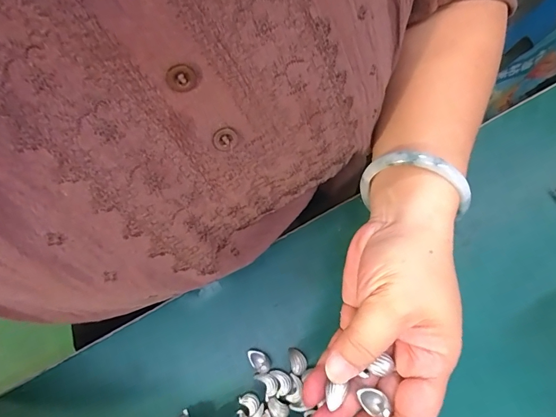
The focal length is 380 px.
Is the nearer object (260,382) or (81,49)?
(81,49)

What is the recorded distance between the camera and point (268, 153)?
207 mm

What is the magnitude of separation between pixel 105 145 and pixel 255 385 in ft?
0.68

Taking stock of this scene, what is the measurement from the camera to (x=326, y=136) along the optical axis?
213mm

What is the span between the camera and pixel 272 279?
0.31m

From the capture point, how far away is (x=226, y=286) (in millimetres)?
311

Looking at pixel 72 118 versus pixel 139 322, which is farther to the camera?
pixel 139 322

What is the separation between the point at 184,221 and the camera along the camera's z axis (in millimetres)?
202

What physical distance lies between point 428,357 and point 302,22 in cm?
17.7

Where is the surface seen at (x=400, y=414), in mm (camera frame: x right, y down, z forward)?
(63, 105, 189)

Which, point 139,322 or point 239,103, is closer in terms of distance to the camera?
point 239,103

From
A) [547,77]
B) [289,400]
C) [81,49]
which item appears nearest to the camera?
[81,49]

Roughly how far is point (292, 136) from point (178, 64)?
66mm

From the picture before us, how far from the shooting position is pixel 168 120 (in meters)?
0.18

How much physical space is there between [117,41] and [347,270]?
169 mm

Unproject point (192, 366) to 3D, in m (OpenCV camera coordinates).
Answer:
(-0.066, 0.124, 0.300)

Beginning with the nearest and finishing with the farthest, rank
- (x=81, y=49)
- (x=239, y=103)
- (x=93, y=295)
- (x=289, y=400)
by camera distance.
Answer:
(x=81, y=49) → (x=239, y=103) → (x=93, y=295) → (x=289, y=400)

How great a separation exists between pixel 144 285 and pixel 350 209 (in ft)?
0.59

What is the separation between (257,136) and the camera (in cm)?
20.0

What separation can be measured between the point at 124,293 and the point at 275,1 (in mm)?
168

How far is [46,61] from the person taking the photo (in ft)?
0.50

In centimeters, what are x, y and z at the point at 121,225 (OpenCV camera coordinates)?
(-7.6, 0.8, 19.0)

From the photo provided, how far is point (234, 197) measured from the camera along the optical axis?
21.0cm
